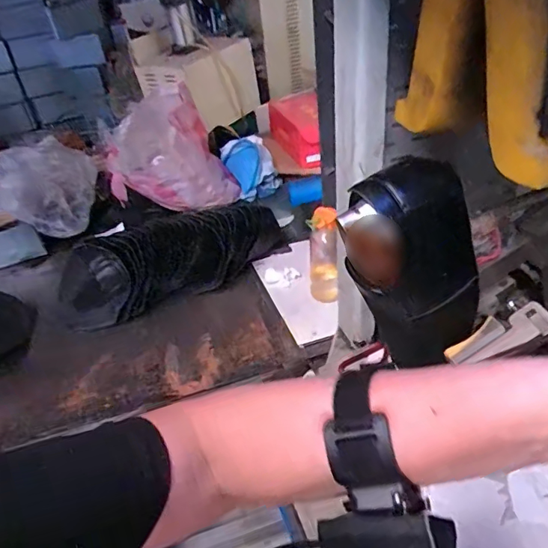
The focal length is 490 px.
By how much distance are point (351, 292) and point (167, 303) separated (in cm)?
45.7

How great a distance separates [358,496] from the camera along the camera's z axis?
26.8cm

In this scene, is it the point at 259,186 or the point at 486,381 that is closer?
the point at 486,381

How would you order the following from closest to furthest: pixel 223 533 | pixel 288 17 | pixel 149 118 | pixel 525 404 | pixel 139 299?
pixel 525 404
pixel 139 299
pixel 149 118
pixel 223 533
pixel 288 17

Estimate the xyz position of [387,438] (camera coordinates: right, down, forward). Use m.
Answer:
(0.059, 0.085, 0.253)

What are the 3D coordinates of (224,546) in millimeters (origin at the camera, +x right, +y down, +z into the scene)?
(-131, 714, 1283)

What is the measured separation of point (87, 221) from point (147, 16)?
0.809 m

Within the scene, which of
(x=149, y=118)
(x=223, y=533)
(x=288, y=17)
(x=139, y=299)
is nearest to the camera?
(x=139, y=299)

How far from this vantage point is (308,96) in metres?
1.337

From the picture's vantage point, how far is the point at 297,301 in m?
1.051

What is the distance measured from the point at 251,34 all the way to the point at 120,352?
1153 millimetres

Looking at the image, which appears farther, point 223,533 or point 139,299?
point 223,533

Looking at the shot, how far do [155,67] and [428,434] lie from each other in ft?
4.193

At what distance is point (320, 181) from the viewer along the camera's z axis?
1.191 m

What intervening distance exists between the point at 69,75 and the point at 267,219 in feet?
5.978

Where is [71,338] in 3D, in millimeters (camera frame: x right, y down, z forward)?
(-431, 138, 1043)

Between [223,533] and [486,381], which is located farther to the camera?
[223,533]

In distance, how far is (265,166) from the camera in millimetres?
1123

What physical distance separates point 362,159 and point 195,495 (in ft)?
1.443

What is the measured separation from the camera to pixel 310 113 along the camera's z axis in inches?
51.16

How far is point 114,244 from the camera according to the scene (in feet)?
3.360

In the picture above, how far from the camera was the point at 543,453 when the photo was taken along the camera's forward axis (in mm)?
232

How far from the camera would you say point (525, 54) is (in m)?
0.359
